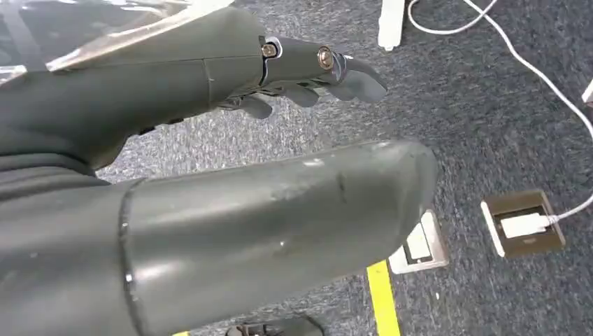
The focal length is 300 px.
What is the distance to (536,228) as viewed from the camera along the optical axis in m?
0.592

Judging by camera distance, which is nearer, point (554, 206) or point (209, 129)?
point (554, 206)

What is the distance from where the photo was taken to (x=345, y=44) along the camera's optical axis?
825 millimetres

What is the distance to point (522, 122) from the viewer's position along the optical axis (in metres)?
0.651

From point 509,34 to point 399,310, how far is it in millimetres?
689

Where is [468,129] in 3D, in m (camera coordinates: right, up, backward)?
(0.379, 0.091, -0.678)

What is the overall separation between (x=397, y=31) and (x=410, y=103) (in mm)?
199

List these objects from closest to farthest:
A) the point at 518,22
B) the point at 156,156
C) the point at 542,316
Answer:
the point at 542,316, the point at 518,22, the point at 156,156

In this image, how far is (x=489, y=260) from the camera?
60.3cm

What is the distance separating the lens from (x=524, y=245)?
1.936 ft

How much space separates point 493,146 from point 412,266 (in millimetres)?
317

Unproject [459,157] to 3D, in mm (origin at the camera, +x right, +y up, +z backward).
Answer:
(354, 28, -669)

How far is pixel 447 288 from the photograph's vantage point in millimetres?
610

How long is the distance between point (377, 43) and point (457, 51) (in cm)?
19.7

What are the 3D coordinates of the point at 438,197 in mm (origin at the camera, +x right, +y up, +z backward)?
(302, -60, -659)

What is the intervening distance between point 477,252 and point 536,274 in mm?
107

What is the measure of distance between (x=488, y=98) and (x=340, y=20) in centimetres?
44.5

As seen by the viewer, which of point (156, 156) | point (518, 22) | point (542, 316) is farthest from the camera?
point (156, 156)

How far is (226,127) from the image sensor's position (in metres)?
0.863

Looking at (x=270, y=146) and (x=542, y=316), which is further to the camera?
(x=270, y=146)

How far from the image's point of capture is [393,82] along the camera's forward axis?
758mm

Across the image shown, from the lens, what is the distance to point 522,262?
587 mm

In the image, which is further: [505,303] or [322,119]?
[322,119]
